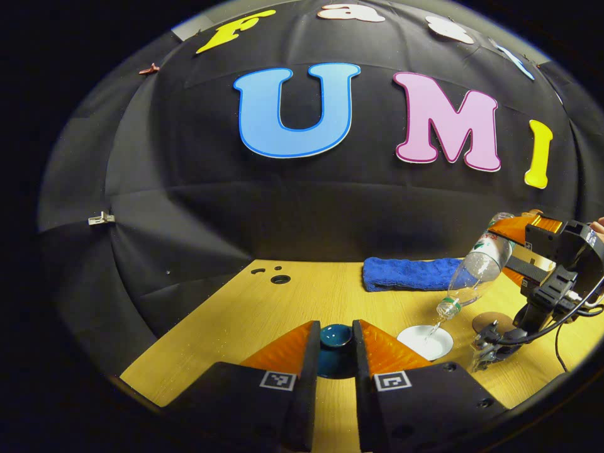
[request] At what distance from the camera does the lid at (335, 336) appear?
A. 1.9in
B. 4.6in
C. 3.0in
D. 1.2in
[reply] B. 4.6in
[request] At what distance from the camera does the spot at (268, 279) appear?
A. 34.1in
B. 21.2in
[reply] B. 21.2in
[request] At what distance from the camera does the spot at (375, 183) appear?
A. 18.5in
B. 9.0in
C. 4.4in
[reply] A. 18.5in
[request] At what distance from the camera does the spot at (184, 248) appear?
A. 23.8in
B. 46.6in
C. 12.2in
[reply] A. 23.8in
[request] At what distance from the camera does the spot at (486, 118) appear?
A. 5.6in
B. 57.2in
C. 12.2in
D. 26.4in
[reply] C. 12.2in
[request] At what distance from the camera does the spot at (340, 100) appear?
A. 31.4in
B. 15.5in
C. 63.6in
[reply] B. 15.5in
